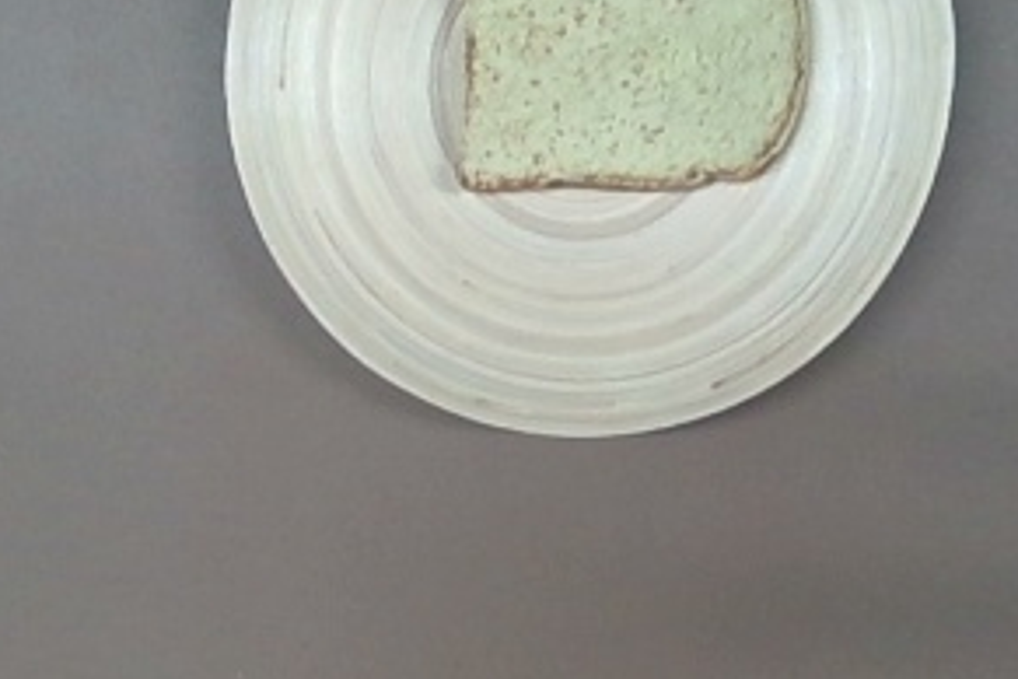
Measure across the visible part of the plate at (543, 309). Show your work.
True size ≈ 30.1 cm
Edge pixels: (225, 63), (953, 63)
Apparent size = 953 − 225 = 728 px
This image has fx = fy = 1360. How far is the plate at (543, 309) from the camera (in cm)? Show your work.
Depth = focal length × true size / apparent size = 1360 × 30.1 / 728 = 56.2 cm
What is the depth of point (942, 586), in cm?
63.8
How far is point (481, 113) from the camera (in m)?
0.577
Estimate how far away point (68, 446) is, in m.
0.645
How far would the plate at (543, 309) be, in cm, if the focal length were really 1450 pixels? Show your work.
Depth = focal length × true size / apparent size = 1450 × 30.1 / 728 = 60.0 cm
